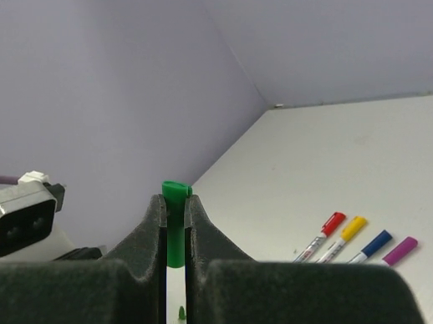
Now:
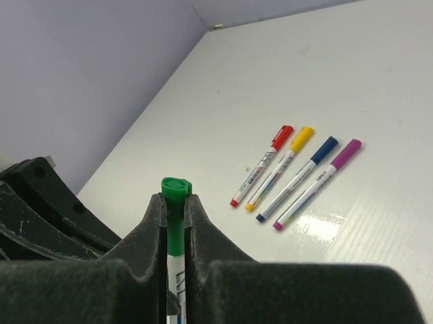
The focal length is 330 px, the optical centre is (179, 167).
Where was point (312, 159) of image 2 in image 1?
[363, 251]
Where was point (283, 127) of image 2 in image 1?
[335, 213]
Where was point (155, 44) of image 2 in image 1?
[217, 117]
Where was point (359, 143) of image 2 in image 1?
[414, 241]
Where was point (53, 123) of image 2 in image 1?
[116, 180]
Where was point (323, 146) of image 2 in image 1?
[376, 239]
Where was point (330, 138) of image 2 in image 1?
[384, 232]
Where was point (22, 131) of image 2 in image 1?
[87, 184]
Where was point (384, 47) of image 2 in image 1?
out of view
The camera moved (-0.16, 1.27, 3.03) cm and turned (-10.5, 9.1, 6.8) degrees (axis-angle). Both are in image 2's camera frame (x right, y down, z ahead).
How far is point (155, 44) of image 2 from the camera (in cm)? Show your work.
Same point in image 1: (217, 117)
Lens distortion: small
With the camera's turn undone = (217, 117) rotated by (10.5, -9.1, -6.8) degrees = (155, 52)
Parallax in y = 52 - 44 = 8 px, too small to triangulate
Estimated depth ≈ 85.7 cm
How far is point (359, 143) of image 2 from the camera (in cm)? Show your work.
Same point in image 1: (414, 241)
Lens distortion: too large to triangulate
Estimated depth ≈ 38.0 cm
